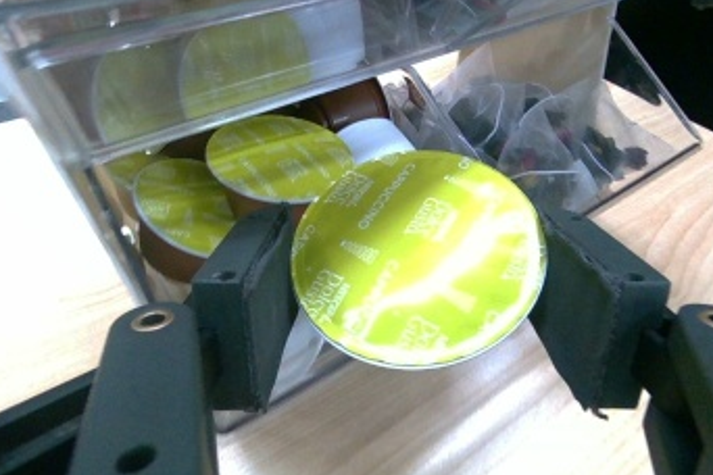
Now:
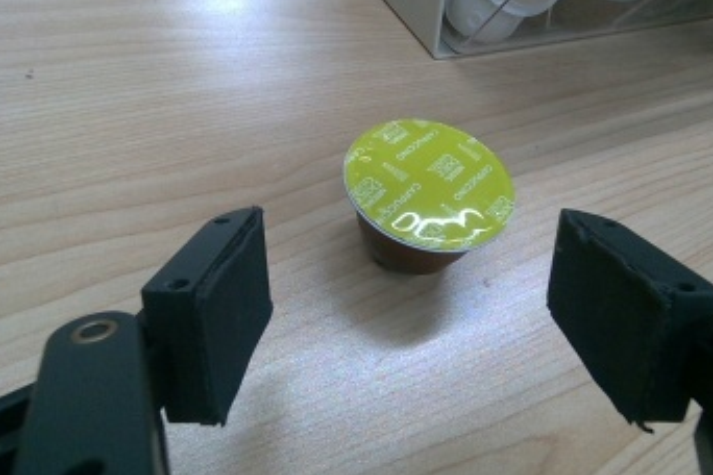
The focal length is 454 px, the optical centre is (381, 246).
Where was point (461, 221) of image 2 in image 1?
moved
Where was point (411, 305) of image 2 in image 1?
out of view
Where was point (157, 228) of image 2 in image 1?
out of view
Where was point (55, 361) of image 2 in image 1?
on the gripper
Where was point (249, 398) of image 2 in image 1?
out of view
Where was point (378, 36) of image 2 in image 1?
hidden
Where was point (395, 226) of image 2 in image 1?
moved
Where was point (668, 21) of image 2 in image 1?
hidden
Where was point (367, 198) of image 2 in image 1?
moved
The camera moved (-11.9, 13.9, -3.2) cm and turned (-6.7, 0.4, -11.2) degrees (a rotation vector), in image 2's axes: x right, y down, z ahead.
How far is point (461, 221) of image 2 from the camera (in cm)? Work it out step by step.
Match in image 1: it moved, so can't triangulate
Depth ≈ 13.2 cm
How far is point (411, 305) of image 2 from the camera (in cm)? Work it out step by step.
Match in image 1: out of view, so can't triangulate
Depth ≈ 15.5 cm
